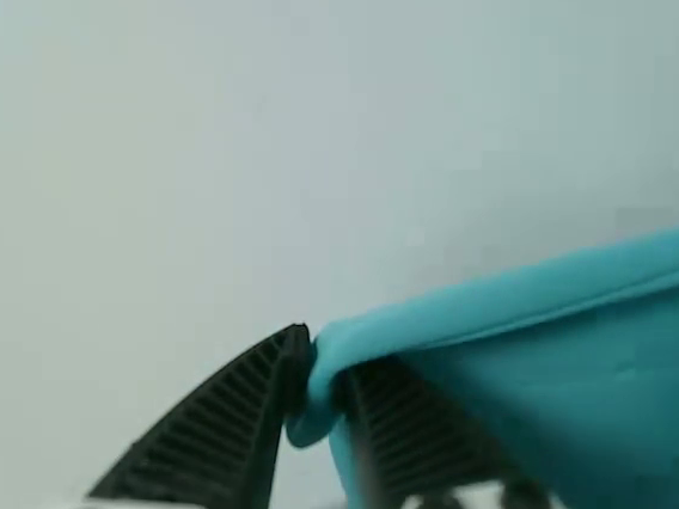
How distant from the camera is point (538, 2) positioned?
315 mm

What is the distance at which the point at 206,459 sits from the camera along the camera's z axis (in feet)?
0.288

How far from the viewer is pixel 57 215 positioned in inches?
13.03

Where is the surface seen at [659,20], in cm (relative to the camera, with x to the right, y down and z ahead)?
(18.7, -13.7, 31.3)

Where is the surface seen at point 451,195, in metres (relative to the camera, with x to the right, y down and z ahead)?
(0.071, -0.038, 0.342)

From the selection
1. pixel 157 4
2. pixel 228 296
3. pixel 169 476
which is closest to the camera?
pixel 169 476

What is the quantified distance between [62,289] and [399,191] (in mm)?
221

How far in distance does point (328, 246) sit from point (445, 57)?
0.134 meters

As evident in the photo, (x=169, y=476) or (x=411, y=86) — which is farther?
(x=411, y=86)

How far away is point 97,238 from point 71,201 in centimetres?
2.6

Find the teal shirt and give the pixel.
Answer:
[563, 354]

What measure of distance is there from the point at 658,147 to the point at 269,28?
0.829ft

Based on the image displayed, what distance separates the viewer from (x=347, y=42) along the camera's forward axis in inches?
12.56

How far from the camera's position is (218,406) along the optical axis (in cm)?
10.0

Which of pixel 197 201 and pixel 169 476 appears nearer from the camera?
pixel 169 476

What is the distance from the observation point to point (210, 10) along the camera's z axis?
0.312m

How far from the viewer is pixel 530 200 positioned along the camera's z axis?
1.139 feet

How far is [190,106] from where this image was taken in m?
0.322
